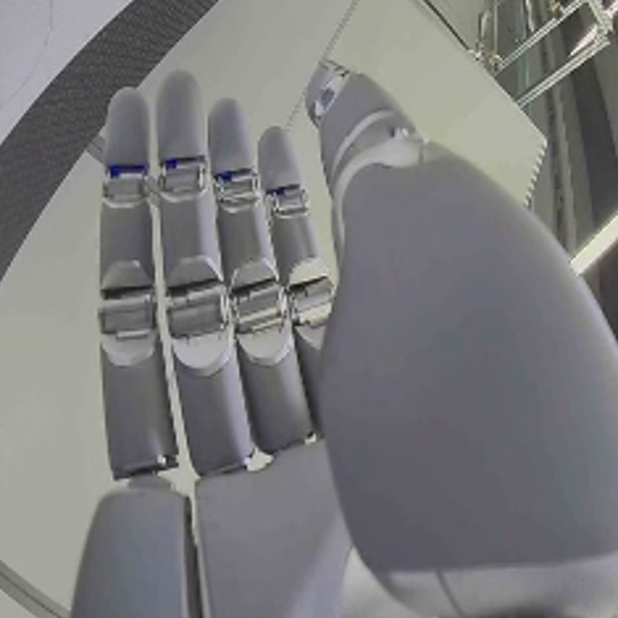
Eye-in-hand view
Compute the depth difference, the surface at (616, 177) minus the surface at (474, 72). (in centimetres) A rough figure will do. Answer: around 76 centimeters
Which is at a greater distance from the camera, the surface at (558, 177) or the surface at (324, 24)? Answer: the surface at (558, 177)
More than 100 centimeters between the camera and the surface at (550, 174)? Answer: yes
I want to know how far the surface at (358, 40) is from the camera. (in centimetres) A rough figure will do. Answer: around 110 centimeters
Estimate the camera's range to the surface at (522, 132). (in centimetres) A rough figure will do. Answer: around 111 centimeters
